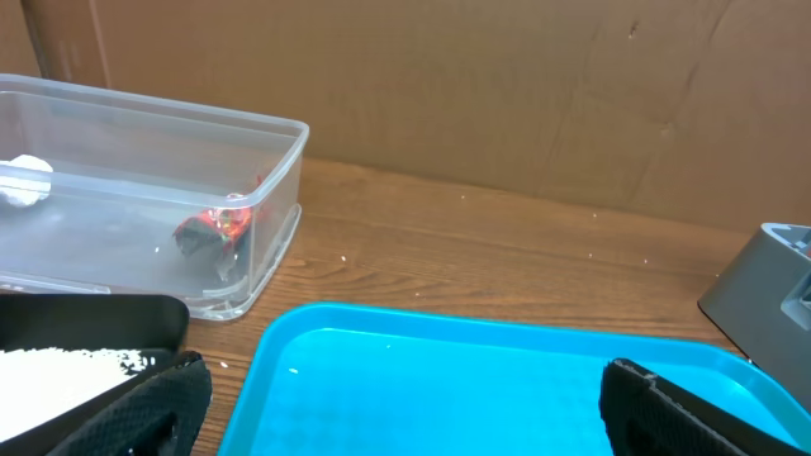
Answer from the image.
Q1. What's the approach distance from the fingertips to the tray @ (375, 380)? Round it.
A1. Roughly 14 cm ahead of the tips.

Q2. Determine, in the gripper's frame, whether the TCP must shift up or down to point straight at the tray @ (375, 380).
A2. You'd move down.

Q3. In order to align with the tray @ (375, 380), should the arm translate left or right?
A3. Left!

